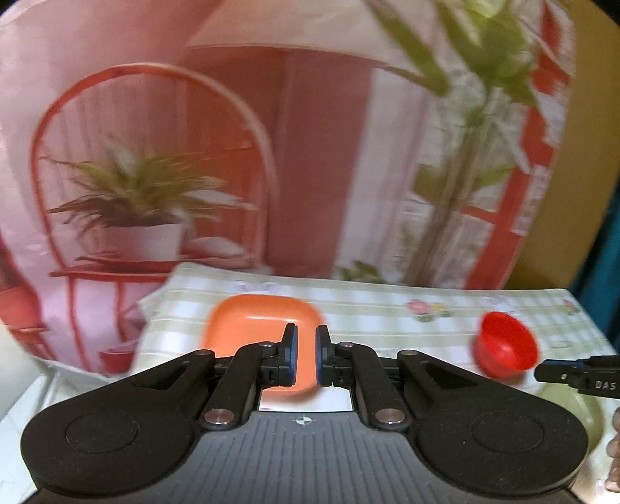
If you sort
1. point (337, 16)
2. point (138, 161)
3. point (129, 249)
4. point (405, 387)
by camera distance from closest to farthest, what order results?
point (405, 387) < point (337, 16) < point (138, 161) < point (129, 249)

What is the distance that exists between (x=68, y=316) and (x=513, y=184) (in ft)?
2.855

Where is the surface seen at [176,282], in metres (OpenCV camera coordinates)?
(-0.189, 0.032, 0.413)

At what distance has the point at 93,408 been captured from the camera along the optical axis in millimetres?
52

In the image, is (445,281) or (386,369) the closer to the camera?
(386,369)

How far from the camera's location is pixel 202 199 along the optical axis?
39.3cm

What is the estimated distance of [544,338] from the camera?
0.378 m

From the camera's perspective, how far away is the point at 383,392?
0.226 ft

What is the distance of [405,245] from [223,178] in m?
0.306

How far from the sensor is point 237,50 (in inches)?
10.17

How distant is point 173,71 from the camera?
0.261 m

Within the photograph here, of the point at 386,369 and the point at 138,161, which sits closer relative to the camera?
the point at 386,369

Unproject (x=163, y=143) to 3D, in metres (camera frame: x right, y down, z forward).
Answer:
(-0.175, -0.149, 0.321)

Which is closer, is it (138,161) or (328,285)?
(138,161)

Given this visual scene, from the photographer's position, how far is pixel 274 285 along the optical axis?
1.434 feet

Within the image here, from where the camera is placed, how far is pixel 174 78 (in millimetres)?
267

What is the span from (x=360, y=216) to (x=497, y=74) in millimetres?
307

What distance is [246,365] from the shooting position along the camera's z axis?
8.6cm

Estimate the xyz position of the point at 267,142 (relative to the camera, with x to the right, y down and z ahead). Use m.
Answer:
(-0.043, -0.148, 0.344)

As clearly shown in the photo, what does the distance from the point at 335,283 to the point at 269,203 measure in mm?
160

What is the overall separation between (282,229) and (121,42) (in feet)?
1.184

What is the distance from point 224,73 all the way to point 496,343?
0.510 m

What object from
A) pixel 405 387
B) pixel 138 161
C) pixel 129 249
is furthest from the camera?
pixel 129 249
